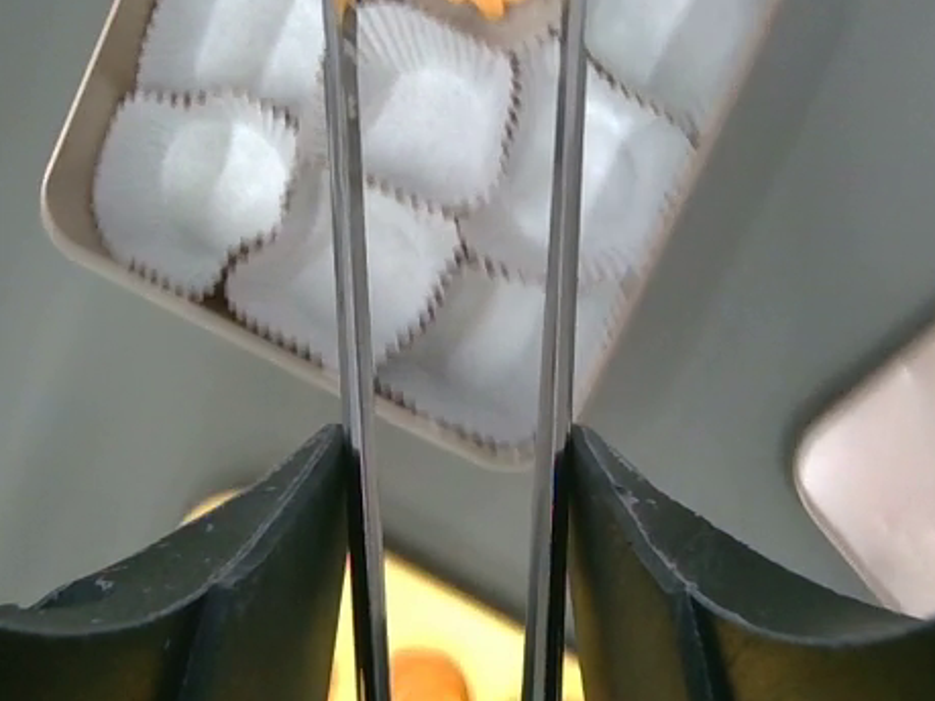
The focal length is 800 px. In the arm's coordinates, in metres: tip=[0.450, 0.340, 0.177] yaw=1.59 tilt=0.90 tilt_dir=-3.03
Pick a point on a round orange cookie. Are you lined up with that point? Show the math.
Round orange cookie: at (428, 687)
Where the gripper would land, going straight down: (504, 396)
Gap right in the picture ≈ -0.027 m
Gap up in the picture ≈ -0.108 m
Picture right, in the arm's axes = (cos(yaw), sin(yaw)) = (cos(1.59), sin(1.59)) = (-0.019, 1.000)
Picture up, in the arm's axes = (-sin(yaw), cos(yaw)) = (-1.000, -0.019)
Move = gap right * picture right + gap up * picture up = -0.027 * (-0.019, 1.000) + (-0.108) * (-1.000, -0.019) = (0.109, -0.025) m
Target = tip + move = (0.450, 0.340) + (0.109, -0.025) = (0.559, 0.315) m
Distance to move = sqrt(0.109^2 + (-0.025)^2) = 0.112 m
Lined up (within 0.02 m)? 0.112 >= 0.02, so no
